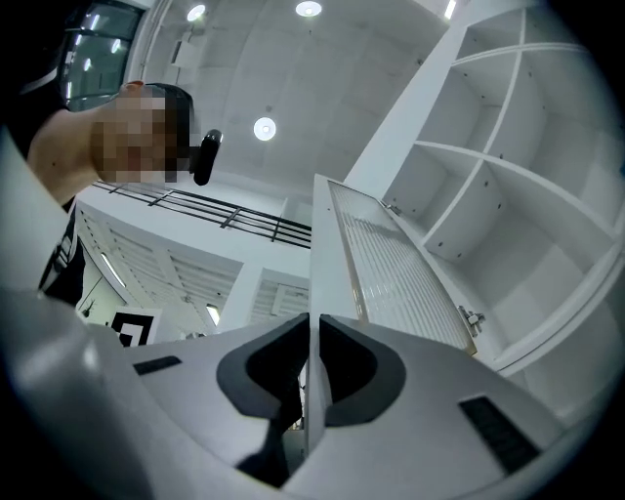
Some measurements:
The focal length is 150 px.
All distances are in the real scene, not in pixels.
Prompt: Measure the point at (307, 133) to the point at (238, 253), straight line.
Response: The distance of the point at (307, 133) from the point at (238, 253) is about 12.9 ft.

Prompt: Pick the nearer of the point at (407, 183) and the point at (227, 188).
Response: Of the point at (407, 183) and the point at (227, 188), nearest the camera position is the point at (407, 183).

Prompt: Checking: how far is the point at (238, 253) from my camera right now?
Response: In this image, the depth of the point at (238, 253) is roughly 5.2 ft.

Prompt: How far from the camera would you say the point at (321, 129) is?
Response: The camera depth at the point at (321, 129) is 11.7 ft.

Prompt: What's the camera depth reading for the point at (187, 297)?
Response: The point at (187, 297) appears at a camera distance of 8.2 ft.

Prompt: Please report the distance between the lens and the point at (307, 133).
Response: Looking through the camera, the point at (307, 133) is about 11.9 ft away.

